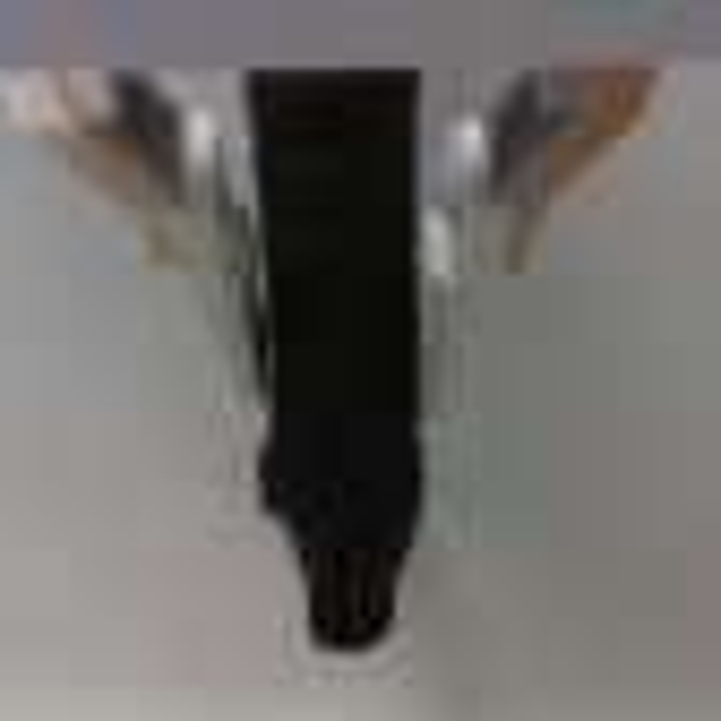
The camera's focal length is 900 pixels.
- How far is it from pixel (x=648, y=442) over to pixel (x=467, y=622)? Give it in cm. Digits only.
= 8.1
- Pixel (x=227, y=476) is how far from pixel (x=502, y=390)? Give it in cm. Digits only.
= 8.4
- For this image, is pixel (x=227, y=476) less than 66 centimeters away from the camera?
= yes
